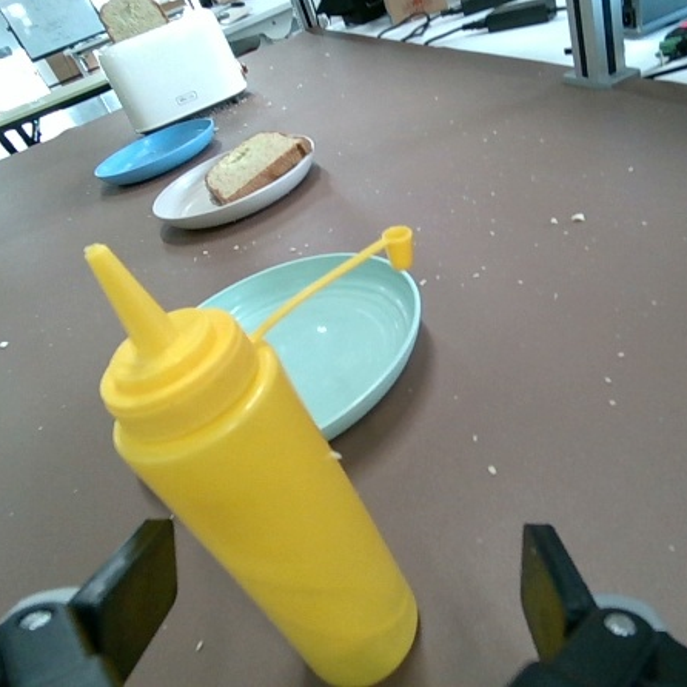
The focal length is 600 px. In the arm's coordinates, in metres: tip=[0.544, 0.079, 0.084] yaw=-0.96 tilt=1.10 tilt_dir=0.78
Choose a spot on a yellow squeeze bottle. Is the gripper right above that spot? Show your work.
Yellow squeeze bottle: pixel (216, 432)
Going straight down, the gripper lands at: (440, 677)
Gap right in the image ≈ -0.018 m
Gap up in the image ≈ 0.002 m
Image right, in the arm's axes = (cos(yaw), sin(yaw)) = (cos(-0.96), sin(-0.96)) = (0.574, -0.819)
Image up, in the arm's axes = (-sin(yaw), cos(yaw)) = (0.819, 0.574)
Move = gap right * image right + gap up * image up = -0.018 * (0.574, -0.819) + 0.002 * (0.819, 0.574) = (-0.009, 0.016) m
Goal = tip + move = (0.544, 0.079) + (-0.009, 0.016) = (0.535, 0.095) m
Distance to move = sqrt((-0.009)^2 + 0.016^2) = 0.018 m
Lined up (within 0.02 m)? 0.018 < 0.02, so yes
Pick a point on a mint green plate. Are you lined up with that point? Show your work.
Mint green plate: pixel (344, 347)
Going straight down, the gripper lands at: (440, 677)
Gap right in the image ≈ -0.046 m
Gap up in the image ≈ 0.202 m
Image right, in the arm's axes = (cos(yaw), sin(yaw)) = (cos(-0.96), sin(-0.96)) = (0.574, -0.819)
Image up, in the arm's axes = (-sin(yaw), cos(yaw)) = (0.819, 0.574)
Move = gap right * image right + gap up * image up = -0.046 * (0.574, -0.819) + 0.202 * (0.819, 0.574) = (0.139, 0.154) m
Goal = tip + move = (0.544, 0.079) + (0.139, 0.154) = (0.683, 0.233) m
Distance to move = sqrt(0.139^2 + 0.154^2) = 0.207 m
Lined up (within 0.02 m)? 0.207 >= 0.02, so no
